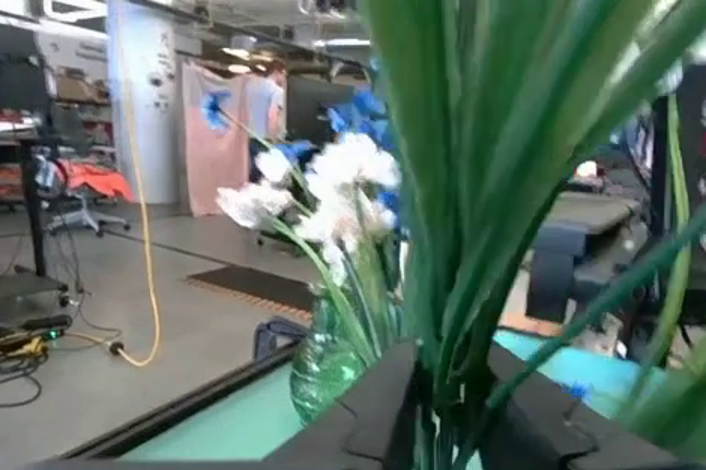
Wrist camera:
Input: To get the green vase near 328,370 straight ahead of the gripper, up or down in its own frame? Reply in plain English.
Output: Move the gripper down.
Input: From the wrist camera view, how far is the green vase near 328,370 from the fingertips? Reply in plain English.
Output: Distance is 338 millimetres.
